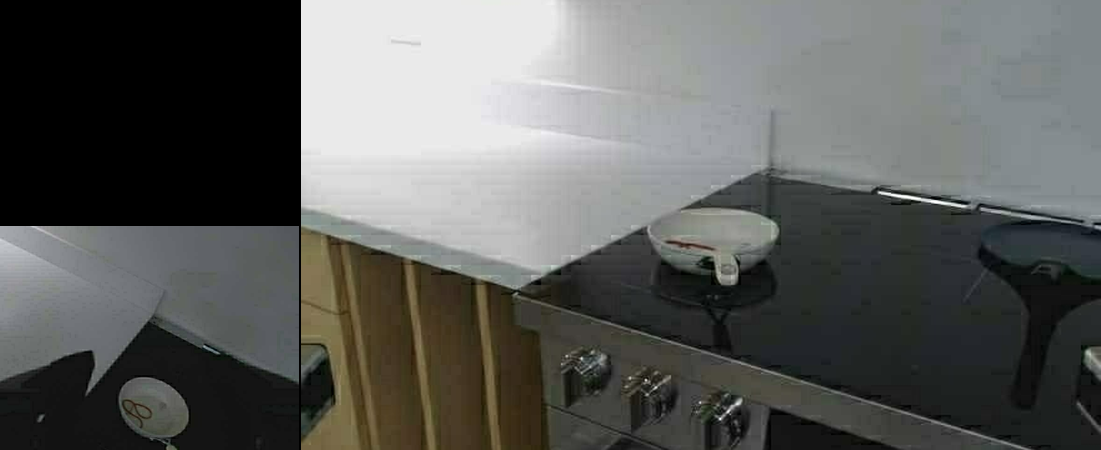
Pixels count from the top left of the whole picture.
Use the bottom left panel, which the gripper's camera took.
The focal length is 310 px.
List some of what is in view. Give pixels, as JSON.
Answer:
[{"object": "pan", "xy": [154, 408]}]

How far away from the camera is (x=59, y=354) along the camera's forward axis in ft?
2.26

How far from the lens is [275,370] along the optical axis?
0.97 meters

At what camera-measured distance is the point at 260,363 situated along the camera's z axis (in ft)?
3.19
